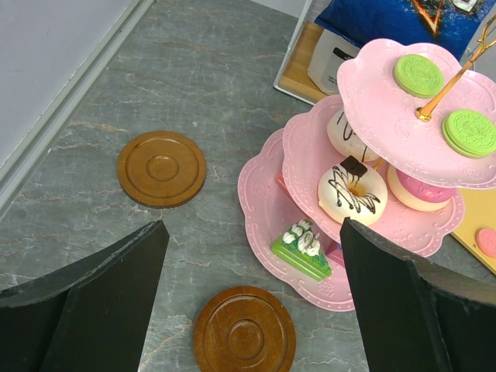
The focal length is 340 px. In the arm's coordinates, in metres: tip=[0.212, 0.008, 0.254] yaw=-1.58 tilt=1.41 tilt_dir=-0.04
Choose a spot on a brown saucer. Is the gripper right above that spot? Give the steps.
Brown saucer: pixel (243, 336)
Spot straight below the gripper: (205, 315)
Offset right in the image: about 0.042 m
Offset up in the image: about -0.020 m
Image right, in the arm's axes = (cos(yaw), sin(yaw)) = (cos(-1.58), sin(-1.58)) = (-0.009, -1.000)
Image up, in the arm's axes = (-sin(yaw), cos(yaw)) = (1.000, -0.009)
Move = offset right * image right + offset up * image up = 0.042 * (-0.009, -1.000) + (-0.020) * (1.000, -0.009) = (-0.020, -0.042) m
Target = tip + move = (0.212, 0.008) + (-0.020, -0.042) = (0.192, -0.034) m
Distance to move = sqrt((-0.020)^2 + (-0.042)^2) = 0.047 m
Lined up (within 0.02 m)? 0.047 >= 0.02, so no
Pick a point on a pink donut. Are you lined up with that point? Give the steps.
Pink donut: pixel (426, 198)
Spot straight below the gripper: (205, 315)
Offset right in the image: about 0.201 m
Offset up in the image: about 0.097 m
Image right, in the arm's axes = (cos(yaw), sin(yaw)) = (cos(-1.58), sin(-1.58)) = (-0.009, -1.000)
Image up, in the arm's axes = (-sin(yaw), cos(yaw)) = (1.000, -0.009)
Move = offset right * image right + offset up * image up = 0.201 * (-0.009, -1.000) + 0.097 * (1.000, -0.009) = (0.095, -0.202) m
Target = tip + move = (0.212, 0.008) + (0.095, -0.202) = (0.307, -0.194) m
Distance to move = sqrt(0.095^2 + (-0.202)^2) = 0.223 m
Lined up (within 0.02 m)? 0.223 >= 0.02, so no
